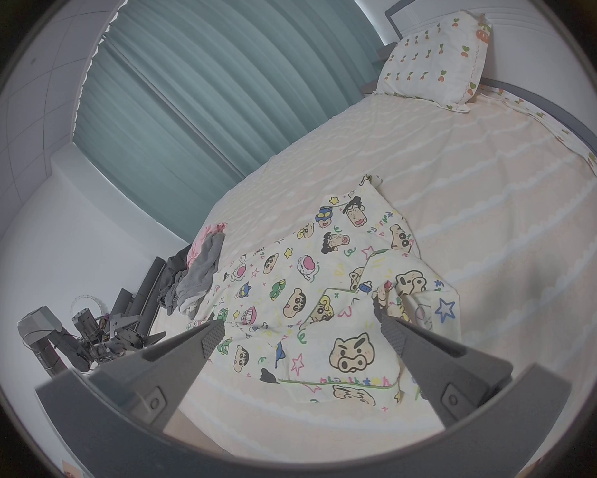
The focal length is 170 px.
**Question:** Judging from the image, how far is the point at column 431, row 148 from the point at column 224, row 271?
1: 1.34 metres
2: 5.72 metres
3: 0.65 metres
4: 2.77 metres
**Answer:** 3

**Question:** how far is it the point at column 169, row 223 to the point at column 436, row 295
1: 1.95 metres
2: 2.87 metres
**Answer:** 2

**Question:** In the actual world, the point at column 164, row 242 is how far from the point at column 256, row 158?
1: 0.48 metres
2: 1.96 metres
3: 0.97 metres
**Answer:** 2

**Question:** The point at column 256, row 158 is it farther from camera than the point at column 431, row 148?
1: No
2: Yes
**Answer:** 2

**Question:** Judge whether the point at column 169, row 223 lies more than 3 metres away from the camera.
1: Yes
2: No
**Answer:** 2

**Question:** I need to know which is nearer the camera, the point at column 224, row 271 or the point at column 164, row 242.
1: the point at column 164, row 242
2: the point at column 224, row 271
**Answer:** 2

